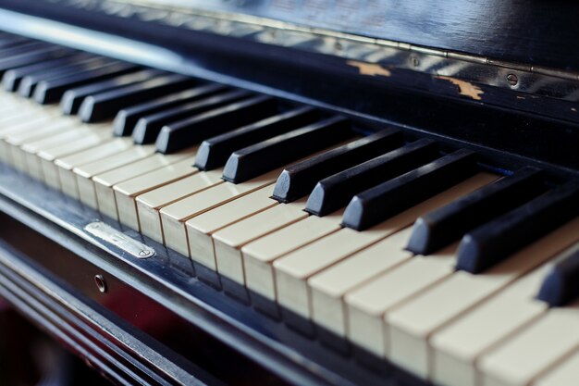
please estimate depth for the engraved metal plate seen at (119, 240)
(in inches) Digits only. 30.3
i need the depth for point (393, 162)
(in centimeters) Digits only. 74.7
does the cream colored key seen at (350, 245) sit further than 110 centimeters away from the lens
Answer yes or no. No
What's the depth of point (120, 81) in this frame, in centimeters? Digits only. 99.1
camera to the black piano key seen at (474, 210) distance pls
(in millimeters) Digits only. 675
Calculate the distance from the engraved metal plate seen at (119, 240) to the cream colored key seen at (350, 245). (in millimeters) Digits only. 169
